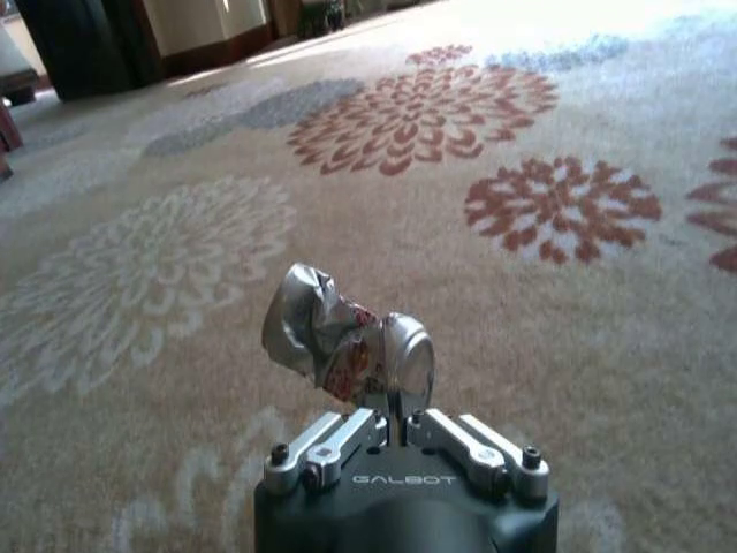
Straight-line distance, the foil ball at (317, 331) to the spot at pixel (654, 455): 20.6 cm.
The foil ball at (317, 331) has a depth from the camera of 18.6 cm.
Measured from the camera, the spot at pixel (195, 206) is 65.3 cm away.
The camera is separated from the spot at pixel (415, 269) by 39.9 cm.
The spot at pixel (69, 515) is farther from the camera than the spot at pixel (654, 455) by 5.0 cm.
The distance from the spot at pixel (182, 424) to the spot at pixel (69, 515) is 8.2 cm.
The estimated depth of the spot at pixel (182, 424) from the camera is 30.9 cm.
